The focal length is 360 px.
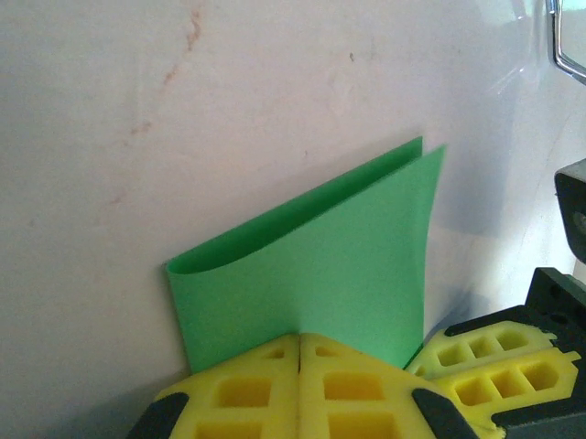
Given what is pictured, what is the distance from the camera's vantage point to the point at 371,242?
0.11 meters

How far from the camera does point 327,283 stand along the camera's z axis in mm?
99

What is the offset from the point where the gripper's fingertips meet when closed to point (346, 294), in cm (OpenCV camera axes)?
(1.4, -1.3, 1.3)

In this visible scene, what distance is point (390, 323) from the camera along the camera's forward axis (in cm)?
13.0

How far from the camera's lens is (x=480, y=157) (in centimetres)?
16.4

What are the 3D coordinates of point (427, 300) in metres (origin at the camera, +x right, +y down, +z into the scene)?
(0.057, 0.035, 0.153)

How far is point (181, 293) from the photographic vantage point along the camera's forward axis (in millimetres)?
67

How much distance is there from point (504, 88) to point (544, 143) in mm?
104

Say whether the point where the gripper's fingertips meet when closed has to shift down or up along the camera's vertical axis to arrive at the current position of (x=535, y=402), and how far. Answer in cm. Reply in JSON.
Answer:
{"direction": "down", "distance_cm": 2.5}

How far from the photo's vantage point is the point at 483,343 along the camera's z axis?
0.479 feet

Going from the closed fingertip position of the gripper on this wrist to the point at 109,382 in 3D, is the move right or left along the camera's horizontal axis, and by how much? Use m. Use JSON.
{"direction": "left", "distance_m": 0.033}

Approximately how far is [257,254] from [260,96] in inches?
1.30

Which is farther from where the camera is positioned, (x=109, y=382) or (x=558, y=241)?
(x=558, y=241)

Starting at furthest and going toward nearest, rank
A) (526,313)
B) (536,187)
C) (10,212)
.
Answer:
(536,187) → (526,313) → (10,212)

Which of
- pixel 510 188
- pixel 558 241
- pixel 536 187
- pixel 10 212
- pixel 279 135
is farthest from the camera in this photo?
pixel 558 241

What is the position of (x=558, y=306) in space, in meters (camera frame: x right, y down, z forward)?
(0.119, 0.039, 0.159)

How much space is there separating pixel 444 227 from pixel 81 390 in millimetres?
137

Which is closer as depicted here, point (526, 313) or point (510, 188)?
point (526, 313)

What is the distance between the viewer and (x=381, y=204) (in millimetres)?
110

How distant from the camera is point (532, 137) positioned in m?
0.22

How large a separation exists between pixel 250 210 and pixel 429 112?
3.16 inches

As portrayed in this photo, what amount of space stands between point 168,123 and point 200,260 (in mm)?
26

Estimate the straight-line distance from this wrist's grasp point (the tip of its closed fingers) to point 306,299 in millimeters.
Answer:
14

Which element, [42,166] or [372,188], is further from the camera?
[372,188]

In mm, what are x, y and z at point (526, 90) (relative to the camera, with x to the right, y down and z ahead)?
(127, -70, 195)

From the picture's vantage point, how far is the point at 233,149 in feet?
0.23

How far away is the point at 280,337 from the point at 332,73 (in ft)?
0.21
